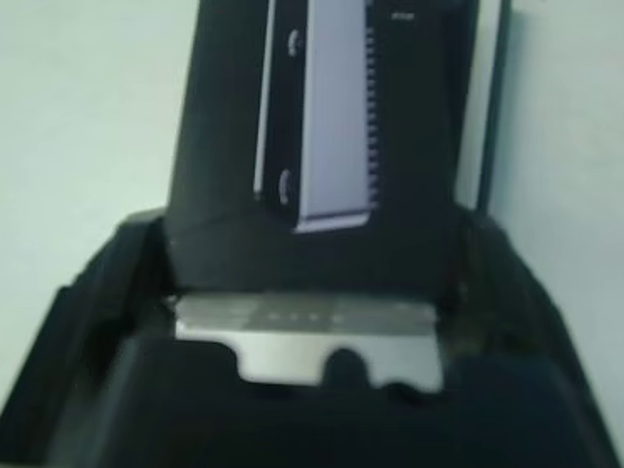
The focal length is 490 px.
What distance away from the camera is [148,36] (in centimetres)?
22.4

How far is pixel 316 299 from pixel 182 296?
26 mm

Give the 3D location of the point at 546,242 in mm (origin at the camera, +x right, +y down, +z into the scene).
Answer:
(73, 3, 155)

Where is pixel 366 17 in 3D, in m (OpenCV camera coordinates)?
(0.012, -0.048, 0.112)

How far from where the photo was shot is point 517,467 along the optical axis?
4.7cm

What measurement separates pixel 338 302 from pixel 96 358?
43mm

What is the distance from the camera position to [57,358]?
0.228 feet

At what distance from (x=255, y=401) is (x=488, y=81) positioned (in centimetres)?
13.6

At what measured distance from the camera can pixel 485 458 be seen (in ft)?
0.155

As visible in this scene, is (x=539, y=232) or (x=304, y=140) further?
(x=539, y=232)

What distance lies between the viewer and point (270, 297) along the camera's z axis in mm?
94

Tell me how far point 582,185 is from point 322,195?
10.4 centimetres

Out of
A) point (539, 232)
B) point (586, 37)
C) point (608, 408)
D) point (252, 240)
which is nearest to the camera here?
point (252, 240)

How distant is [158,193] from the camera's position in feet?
0.630

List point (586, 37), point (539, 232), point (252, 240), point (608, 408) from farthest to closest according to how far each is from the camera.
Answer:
point (586, 37) > point (539, 232) > point (608, 408) > point (252, 240)

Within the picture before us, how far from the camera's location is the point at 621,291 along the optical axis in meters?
0.145

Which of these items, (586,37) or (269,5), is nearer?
(269,5)

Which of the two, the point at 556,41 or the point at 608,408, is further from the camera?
the point at 556,41

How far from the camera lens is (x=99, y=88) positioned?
219 mm

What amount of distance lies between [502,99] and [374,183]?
102mm

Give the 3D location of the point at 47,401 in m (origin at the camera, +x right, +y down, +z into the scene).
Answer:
(-0.035, 0.022, 0.063)

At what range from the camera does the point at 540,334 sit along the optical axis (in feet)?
0.248

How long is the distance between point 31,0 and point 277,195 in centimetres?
23.1
